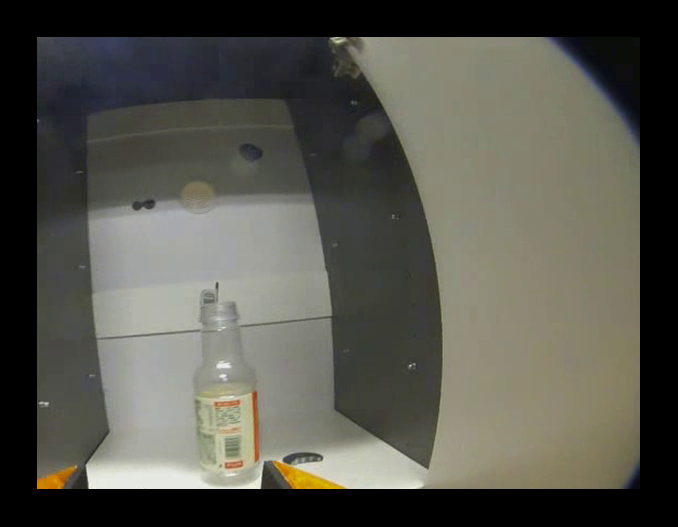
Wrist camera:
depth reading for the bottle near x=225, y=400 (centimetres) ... 27
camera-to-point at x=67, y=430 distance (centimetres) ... 23
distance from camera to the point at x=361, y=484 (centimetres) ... 26
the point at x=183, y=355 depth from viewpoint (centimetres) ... 43
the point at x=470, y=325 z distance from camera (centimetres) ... 27
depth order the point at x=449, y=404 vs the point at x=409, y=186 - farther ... point at x=409, y=186
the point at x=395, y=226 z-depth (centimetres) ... 36
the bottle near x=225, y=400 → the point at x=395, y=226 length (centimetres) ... 26
